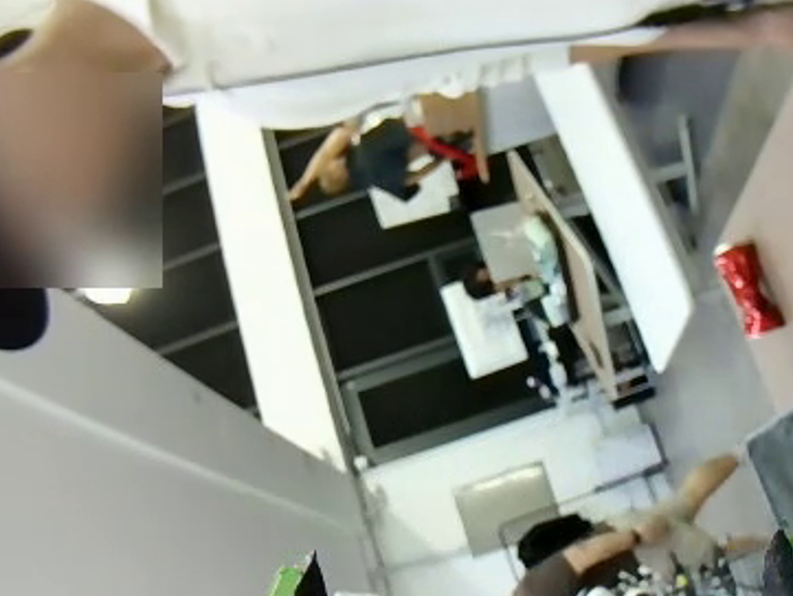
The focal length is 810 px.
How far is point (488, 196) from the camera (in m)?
5.123
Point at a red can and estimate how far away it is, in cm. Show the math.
Pixel: (736, 260)
Endpoints: (730, 244), (764, 330)
Span in the image = √((764 - 730)² + (330 - 244)²) = 92 px
Physical span ≈ 11.7 cm
Depth = focal length · physical span / span in the image = 810 · 11.7 / 92 = 103.0 cm
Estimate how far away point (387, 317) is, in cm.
556.4
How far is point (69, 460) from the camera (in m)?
2.333
